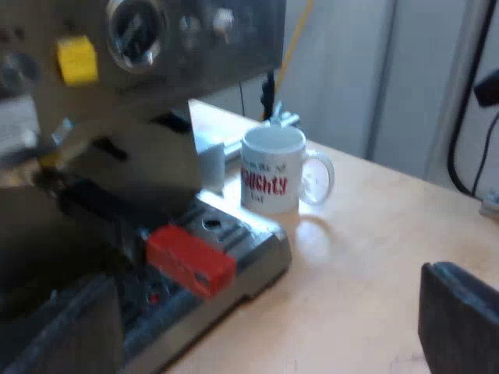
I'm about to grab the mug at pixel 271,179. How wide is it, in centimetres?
Looks like 11.4 cm.
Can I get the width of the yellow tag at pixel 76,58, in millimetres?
21 mm
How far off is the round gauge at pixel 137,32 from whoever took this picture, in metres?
Its depth is about 0.277 m.
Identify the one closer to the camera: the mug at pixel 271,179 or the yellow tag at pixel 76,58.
Closer: the yellow tag
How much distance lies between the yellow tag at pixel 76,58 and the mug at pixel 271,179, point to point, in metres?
They're about 0.355 m apart.
